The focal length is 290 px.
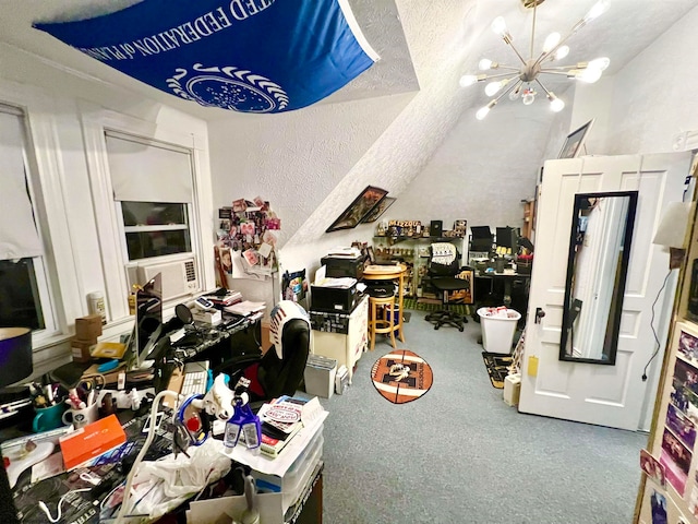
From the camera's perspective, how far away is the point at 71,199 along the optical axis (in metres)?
1.68

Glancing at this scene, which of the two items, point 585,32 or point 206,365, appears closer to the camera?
point 206,365

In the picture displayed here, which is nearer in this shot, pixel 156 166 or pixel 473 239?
pixel 156 166

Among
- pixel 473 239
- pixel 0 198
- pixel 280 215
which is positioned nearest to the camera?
pixel 0 198

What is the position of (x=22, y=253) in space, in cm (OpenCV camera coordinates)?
(-171, -4, 152)

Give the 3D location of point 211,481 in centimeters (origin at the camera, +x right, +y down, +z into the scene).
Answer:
(-46, 73, 96)

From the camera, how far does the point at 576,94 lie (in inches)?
118

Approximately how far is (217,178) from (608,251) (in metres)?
3.12

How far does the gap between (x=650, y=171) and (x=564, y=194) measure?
46 centimetres

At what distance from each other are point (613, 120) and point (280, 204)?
10.9 ft

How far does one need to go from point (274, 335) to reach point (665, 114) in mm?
3115

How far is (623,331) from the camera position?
2.00 meters

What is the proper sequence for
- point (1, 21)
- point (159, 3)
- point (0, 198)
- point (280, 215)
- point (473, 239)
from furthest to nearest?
point (473, 239), point (280, 215), point (0, 198), point (1, 21), point (159, 3)

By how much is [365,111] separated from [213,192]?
1552 mm

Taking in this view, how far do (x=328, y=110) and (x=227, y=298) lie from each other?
1.73m

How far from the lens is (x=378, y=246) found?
16.9 ft

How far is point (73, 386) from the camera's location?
131cm

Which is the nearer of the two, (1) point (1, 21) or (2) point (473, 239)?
(1) point (1, 21)

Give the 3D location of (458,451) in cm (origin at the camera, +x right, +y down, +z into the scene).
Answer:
(73, 127, 194)

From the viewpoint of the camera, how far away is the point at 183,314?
1905 millimetres

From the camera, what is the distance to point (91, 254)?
70.6 inches

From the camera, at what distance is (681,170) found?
1754 mm

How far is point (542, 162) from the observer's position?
13.2ft
